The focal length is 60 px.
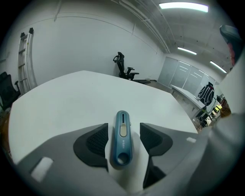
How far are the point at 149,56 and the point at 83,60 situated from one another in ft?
6.298

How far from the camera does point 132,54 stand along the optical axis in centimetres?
128.8

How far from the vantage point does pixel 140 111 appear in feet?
0.462

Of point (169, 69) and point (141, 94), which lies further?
point (169, 69)

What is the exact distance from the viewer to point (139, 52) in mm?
1344

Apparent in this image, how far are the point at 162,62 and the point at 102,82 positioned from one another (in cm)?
315.5

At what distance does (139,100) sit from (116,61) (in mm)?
578

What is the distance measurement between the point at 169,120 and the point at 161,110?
0.041 metres

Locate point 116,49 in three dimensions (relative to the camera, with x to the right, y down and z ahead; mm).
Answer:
(-133, -1034, 1016)

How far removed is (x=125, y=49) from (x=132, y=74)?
0.734 meters

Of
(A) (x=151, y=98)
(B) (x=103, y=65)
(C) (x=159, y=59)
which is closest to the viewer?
(A) (x=151, y=98)

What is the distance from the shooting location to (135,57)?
54.06 inches

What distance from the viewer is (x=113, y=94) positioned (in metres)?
0.180

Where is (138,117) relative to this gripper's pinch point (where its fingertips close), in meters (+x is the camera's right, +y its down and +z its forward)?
(0.028, -0.007, 0.014)

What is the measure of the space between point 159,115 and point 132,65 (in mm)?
1642

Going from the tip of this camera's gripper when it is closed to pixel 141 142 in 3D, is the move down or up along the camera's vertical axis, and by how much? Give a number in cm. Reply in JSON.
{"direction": "down", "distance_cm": 3.0}

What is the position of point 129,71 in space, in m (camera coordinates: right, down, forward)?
(0.145, -0.579, 1.215)

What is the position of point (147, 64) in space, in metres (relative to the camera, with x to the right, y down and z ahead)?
(0.849, -1.138, 1.746)

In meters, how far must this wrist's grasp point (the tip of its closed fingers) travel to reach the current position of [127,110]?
0.034

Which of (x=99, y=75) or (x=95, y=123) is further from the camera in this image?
(x=99, y=75)

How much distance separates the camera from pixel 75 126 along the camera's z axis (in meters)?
0.076

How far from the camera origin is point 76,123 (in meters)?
0.081

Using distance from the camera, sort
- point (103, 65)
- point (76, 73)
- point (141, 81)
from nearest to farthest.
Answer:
point (76, 73), point (141, 81), point (103, 65)

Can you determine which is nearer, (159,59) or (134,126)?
(134,126)

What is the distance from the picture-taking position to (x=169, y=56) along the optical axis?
1.821 metres

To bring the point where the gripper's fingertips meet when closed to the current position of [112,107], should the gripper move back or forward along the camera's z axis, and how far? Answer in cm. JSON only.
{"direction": "forward", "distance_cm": 2.3}

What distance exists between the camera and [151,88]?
11.66 inches
